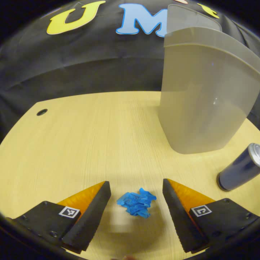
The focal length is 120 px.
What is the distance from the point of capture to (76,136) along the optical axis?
27.9 centimetres

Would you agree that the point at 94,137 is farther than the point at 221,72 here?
Yes

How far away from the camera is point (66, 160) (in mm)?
216

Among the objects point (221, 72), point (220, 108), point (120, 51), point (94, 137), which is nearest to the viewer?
point (221, 72)

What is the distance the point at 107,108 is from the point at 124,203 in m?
0.337

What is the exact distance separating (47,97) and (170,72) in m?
0.723

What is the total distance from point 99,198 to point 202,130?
0.635 ft

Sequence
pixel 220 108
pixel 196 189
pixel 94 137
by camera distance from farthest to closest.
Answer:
1. pixel 94 137
2. pixel 196 189
3. pixel 220 108

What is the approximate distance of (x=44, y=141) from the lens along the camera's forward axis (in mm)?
259

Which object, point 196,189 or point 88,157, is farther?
point 88,157

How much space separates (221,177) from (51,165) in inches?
13.99

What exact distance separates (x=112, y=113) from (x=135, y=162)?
20.8cm

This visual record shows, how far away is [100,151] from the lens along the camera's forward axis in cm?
24.1

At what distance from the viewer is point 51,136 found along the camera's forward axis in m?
0.275

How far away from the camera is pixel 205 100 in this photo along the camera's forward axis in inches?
5.18

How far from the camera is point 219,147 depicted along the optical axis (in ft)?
0.740

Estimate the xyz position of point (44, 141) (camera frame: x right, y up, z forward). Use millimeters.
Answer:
(-240, -34, 259)

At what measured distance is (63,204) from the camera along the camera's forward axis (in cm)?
7.0

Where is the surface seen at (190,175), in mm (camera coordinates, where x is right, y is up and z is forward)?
(117, -100, 185)

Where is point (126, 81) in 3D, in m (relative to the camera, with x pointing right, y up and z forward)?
(-0.023, 0.309, 0.600)

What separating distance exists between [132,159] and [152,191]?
8.4 centimetres

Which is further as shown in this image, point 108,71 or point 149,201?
point 108,71

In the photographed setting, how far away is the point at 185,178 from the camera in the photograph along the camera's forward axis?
0.593 feet
